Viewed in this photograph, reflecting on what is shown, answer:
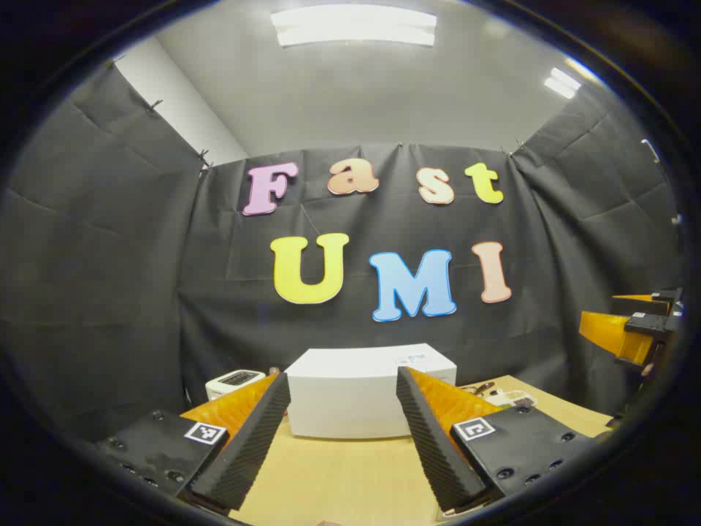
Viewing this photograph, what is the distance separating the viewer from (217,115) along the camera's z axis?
1.801 metres

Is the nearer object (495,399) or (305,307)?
(495,399)

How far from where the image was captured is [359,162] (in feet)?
3.838

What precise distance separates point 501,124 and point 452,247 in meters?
2.134

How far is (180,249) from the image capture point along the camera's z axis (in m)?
0.958

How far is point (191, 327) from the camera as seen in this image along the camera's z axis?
0.866 metres

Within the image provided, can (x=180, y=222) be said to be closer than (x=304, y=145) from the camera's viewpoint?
Yes

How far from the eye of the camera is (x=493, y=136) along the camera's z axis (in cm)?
192.9

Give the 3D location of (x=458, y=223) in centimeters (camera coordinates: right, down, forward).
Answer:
(52.5, -22.0, 103.6)

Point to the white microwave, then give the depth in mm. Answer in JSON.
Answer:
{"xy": [355, 397], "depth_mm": 483}

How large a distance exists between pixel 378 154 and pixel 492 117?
1.766 meters

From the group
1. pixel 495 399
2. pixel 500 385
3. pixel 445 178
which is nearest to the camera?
pixel 495 399

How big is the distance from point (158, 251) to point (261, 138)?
7.402 ft

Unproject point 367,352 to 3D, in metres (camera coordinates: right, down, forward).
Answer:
(0.059, 0.334, 0.716)

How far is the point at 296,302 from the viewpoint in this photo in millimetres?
924

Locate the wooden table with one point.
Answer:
(339, 475)

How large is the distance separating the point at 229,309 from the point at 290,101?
2.320 m

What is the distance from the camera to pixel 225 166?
1183 millimetres

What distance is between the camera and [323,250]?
1.003 m
